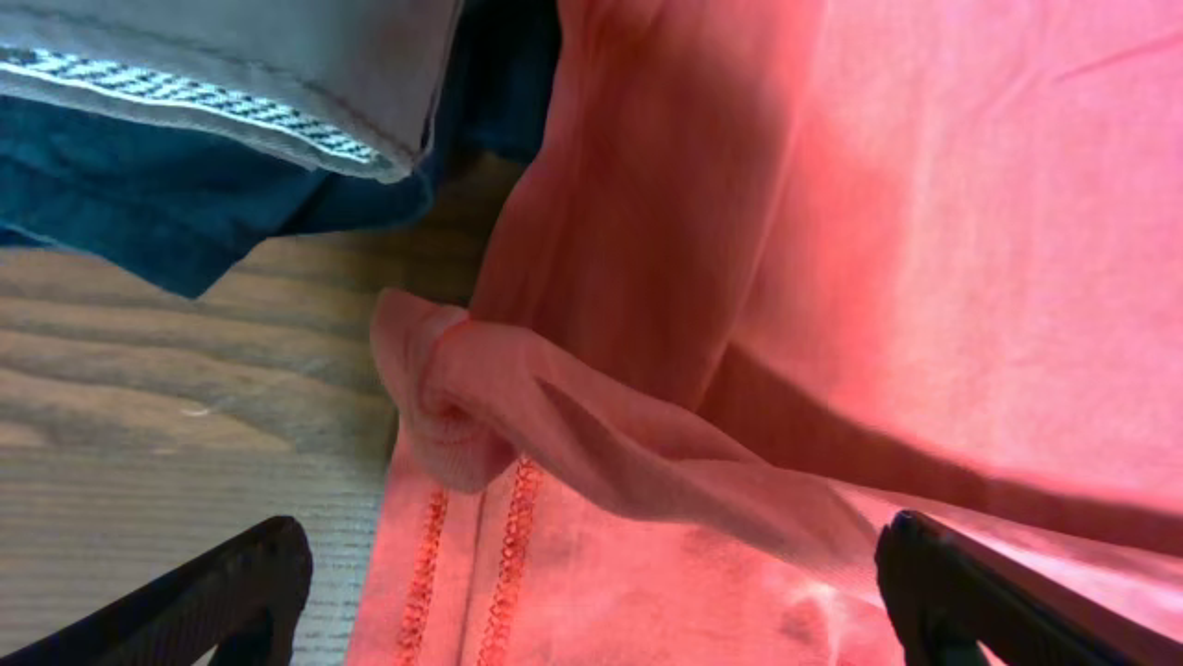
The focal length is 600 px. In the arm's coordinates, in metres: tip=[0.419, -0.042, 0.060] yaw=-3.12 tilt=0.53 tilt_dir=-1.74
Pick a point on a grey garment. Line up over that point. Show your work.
Grey garment: at (305, 76)
Going straight down, the gripper lands at: (568, 486)
Offset right in the image ≈ -0.034 m
Offset up in the image ≈ 0.059 m
Image right, in the arm's axes = (cos(yaw), sin(yaw)) = (cos(-3.12), sin(-3.12)) = (-1.000, -0.022)
Image up, in the arm's axes = (-sin(yaw), cos(yaw)) = (0.022, -1.000)
Move = offset right × image right + offset up × image up = -0.034 × (-1.000, -0.022) + 0.059 × (0.022, -1.000) = (0.035, -0.058) m
Goal = tip + move = (0.419, -0.042) + (0.035, -0.058) = (0.454, -0.100) m
Distance to move = √(0.035² + (-0.058)²) = 0.068 m
Lined up before moving (within 0.02 m)? 0.068 ≥ 0.02, so no
